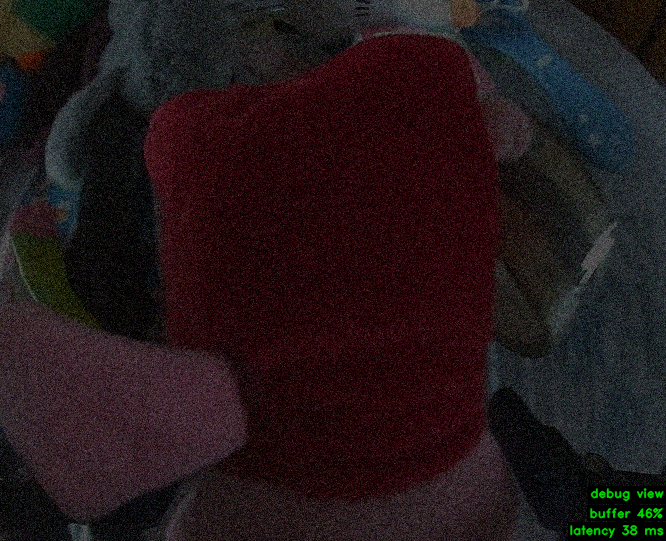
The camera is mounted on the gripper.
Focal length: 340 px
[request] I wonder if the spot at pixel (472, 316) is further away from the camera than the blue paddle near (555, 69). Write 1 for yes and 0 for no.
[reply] 0
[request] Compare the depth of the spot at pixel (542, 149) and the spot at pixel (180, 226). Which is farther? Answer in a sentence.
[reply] Of the spot at pixel (542, 149) and the spot at pixel (180, 226), the one farther from the camera is the spot at pixel (542, 149).
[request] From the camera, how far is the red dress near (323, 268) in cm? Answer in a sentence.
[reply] The red dress near (323, 268) is at a depth of 5.6 centimeters.
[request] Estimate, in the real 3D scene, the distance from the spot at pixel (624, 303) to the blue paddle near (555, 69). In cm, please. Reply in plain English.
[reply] Straight-line distance, the spot at pixel (624, 303) to the blue paddle near (555, 69): 15.9 centimeters.
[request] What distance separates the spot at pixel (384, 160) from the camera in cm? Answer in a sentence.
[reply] The spot at pixel (384, 160) has a depth from the camera of 6.0 centimeters.
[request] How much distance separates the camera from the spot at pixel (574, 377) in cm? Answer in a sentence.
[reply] The range from the camera to the spot at pixel (574, 377) is 12.5 centimeters.
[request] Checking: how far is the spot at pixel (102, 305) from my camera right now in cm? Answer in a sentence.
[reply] The depth of the spot at pixel (102, 305) is 11.7 centimeters.
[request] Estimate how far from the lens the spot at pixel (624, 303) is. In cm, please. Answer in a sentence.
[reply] The spot at pixel (624, 303) sits 13.7 centimeters from the camera.
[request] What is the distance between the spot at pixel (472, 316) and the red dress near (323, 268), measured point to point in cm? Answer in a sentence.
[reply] The segment joining the spot at pixel (472, 316) and the red dress near (323, 268) has a length of 3.3 centimeters.
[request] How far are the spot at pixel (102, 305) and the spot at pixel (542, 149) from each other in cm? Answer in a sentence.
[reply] Taking depth into account, the spot at pixel (102, 305) and the spot at pixel (542, 149) are 17.3 centimeters apart.
